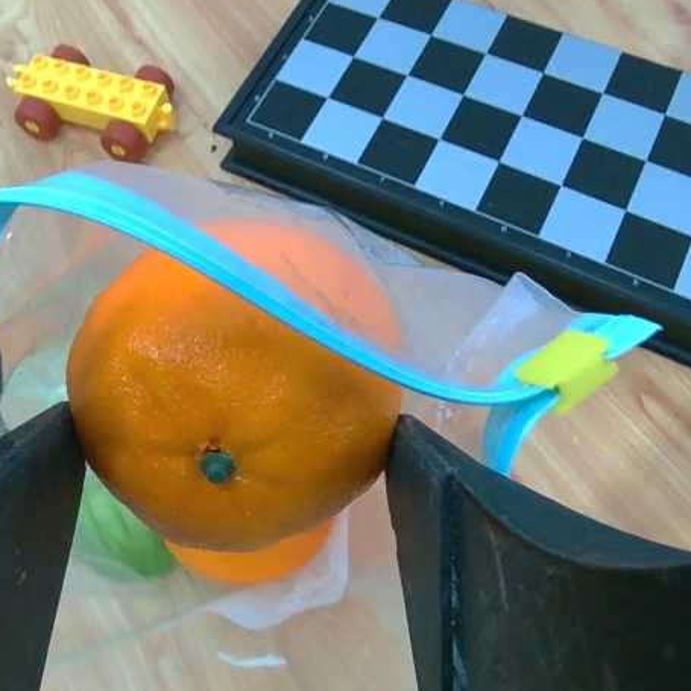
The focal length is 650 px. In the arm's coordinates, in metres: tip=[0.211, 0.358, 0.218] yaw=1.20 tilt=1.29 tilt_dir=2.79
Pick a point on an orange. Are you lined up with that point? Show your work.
Orange: pixel (231, 410)
Going straight down, the gripper lands at: (234, 422)
Offset right in the picture ≈ 0.003 m
Offset up in the picture ≈ -0.007 m
Picture right, in the arm's axes = (cos(yaw), sin(yaw)) = (cos(1.20), sin(1.20)) = (0.362, 0.932)
Picture up, in the arm's axes = (-sin(yaw), cos(yaw)) = (-0.932, 0.362)
Move = offset right × picture right + offset up × picture up = 0.003 × (0.362, 0.932) + (-0.007) × (-0.932, 0.362) = (0.008, 0.000) m
Goal = tip + move = (0.211, 0.358) + (0.008, 0.000) = (0.219, 0.358) m
Distance to move = √(0.008² + 0.000²) = 0.008 m
Lined up (within 0.02 m)? 0.008 < 0.02, so yes
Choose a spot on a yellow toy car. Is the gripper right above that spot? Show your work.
Yellow toy car: pixel (87, 97)
Going straight down, the gripper lands at: (234, 422)
Offset right in the picture ≈ -0.115 m
Offset up in the picture ≈ 0.263 m
Picture right, in the arm's axes = (cos(yaw), sin(yaw)) = (cos(1.20), sin(1.20)) = (0.362, 0.932)
Picture up, in the arm's axes = (-sin(yaw), cos(yaw)) = (-0.932, 0.362)
Move = offset right × picture right + offset up × picture up = -0.115 × (0.362, 0.932) + 0.263 × (-0.932, 0.362) = (-0.287, -0.012) m
Goal = tip + move = (0.211, 0.358) + (-0.287, -0.012) = (-0.076, 0.346) m
Distance to move = √((-0.287)² + (-0.012)²) = 0.287 m
Lined up (within 0.02 m)? 0.287 ≥ 0.02, so no
